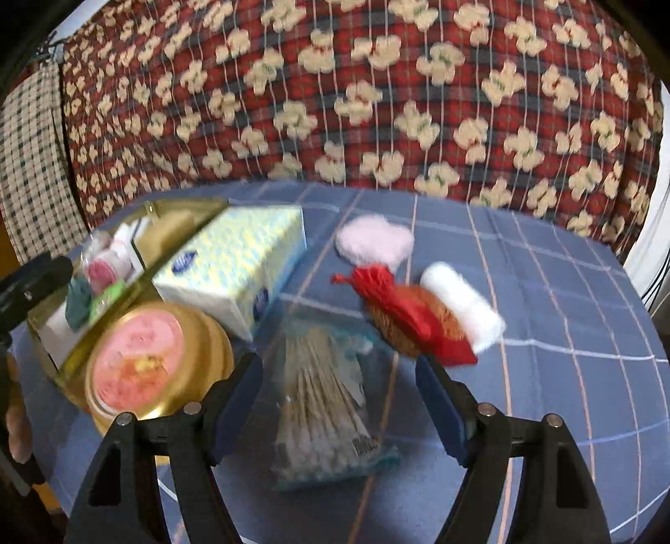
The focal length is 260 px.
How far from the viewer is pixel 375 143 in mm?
373

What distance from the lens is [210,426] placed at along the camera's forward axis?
2.45 inches

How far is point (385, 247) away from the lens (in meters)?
0.238

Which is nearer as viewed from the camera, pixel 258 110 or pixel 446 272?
pixel 446 272

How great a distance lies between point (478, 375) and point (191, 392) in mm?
186

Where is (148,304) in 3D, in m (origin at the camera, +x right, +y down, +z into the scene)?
(-0.136, 0.012, 0.149)

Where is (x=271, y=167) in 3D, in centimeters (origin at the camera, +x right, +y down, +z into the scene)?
(-12.6, -23.1, 44.1)

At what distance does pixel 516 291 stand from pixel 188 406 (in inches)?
11.30

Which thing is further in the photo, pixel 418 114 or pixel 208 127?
pixel 208 127

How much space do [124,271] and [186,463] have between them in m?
0.303

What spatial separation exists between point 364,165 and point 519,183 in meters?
0.277

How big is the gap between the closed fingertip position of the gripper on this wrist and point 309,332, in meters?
0.049

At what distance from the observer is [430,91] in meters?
0.286

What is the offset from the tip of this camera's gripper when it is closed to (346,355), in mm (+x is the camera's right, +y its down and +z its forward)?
(4, 6, 29)

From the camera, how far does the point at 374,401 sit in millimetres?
154

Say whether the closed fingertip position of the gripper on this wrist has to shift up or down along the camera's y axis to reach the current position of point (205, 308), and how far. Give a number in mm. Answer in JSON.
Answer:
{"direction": "up", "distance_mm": 22}

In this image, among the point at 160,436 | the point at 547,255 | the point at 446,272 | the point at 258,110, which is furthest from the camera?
the point at 258,110

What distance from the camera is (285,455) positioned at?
0.113 m

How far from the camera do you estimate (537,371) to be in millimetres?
154

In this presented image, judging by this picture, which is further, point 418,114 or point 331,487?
point 418,114

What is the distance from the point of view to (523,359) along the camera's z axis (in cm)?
16.5

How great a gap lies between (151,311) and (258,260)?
8.9cm

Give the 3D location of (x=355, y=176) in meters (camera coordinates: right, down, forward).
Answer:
(0.031, -0.199, 0.427)

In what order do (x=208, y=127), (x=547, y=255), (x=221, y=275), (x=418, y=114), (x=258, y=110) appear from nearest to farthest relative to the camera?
1. (x=221, y=275)
2. (x=547, y=255)
3. (x=418, y=114)
4. (x=258, y=110)
5. (x=208, y=127)

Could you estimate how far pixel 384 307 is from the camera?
0.527 feet

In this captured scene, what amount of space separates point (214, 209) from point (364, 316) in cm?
20.7

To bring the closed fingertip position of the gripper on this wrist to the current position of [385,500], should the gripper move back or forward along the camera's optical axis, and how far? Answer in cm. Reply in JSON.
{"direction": "back", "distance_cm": 2.4}
